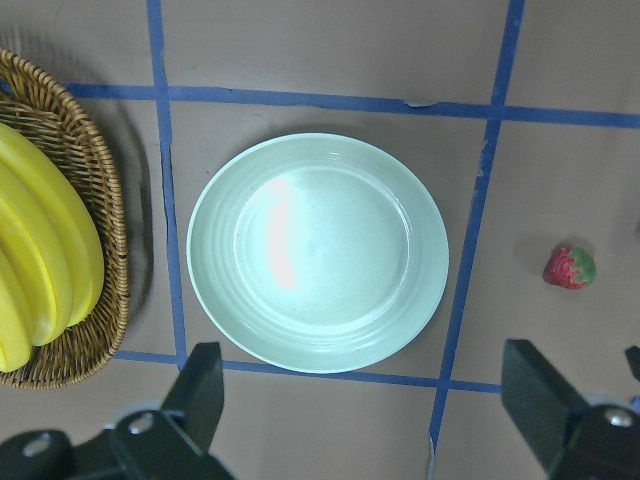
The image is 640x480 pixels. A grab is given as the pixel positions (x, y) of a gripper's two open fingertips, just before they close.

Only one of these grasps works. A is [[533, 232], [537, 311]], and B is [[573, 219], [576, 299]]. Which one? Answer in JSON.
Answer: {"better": "B", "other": "slips"}

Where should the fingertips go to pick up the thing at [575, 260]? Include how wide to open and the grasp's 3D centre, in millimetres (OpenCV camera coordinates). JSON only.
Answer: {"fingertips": [[520, 293], [612, 235]], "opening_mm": 78, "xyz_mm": [182, 20, 356]}

